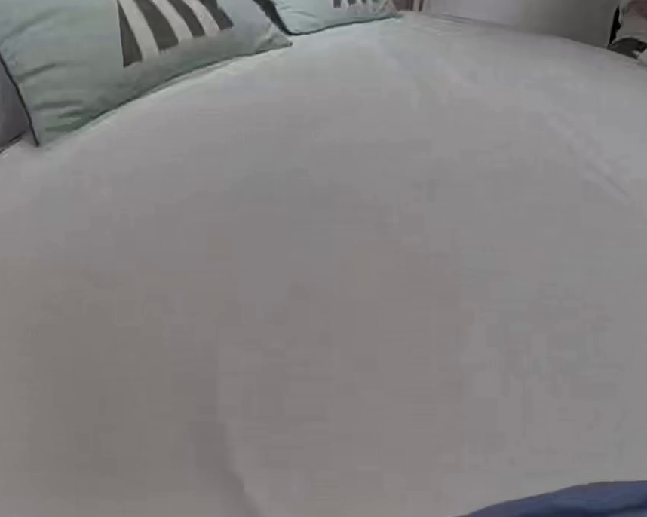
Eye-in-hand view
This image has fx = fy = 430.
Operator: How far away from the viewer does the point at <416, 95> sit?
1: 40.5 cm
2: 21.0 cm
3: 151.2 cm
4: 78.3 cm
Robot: 1
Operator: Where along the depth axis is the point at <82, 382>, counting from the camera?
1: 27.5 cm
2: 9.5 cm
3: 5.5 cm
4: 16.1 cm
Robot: 4
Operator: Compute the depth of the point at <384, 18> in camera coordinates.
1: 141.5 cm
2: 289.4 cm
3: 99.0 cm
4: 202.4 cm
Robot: 3
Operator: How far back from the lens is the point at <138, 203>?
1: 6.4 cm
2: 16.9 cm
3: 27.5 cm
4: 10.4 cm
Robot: 3
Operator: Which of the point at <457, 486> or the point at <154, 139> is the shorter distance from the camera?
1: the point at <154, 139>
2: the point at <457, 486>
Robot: 2
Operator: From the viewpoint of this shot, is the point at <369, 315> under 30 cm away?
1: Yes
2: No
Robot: 1
